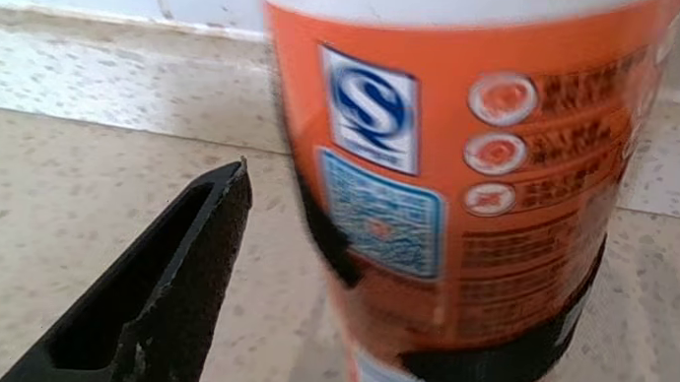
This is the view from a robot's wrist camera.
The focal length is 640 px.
Less than 0.2 meters from the camera: is that where the detergent bottle at pixel x=469, y=152 is? Write 1 for yes and 0 for no. -> 1
Distance from the detergent bottle at pixel x=469, y=152 to the surface at x=274, y=275? Use m. -> 0.144 meters
In three-dimensional space, how far apart are the surface at x=304, y=332 and the surface at x=473, y=378? Use m. -> 0.090 meters
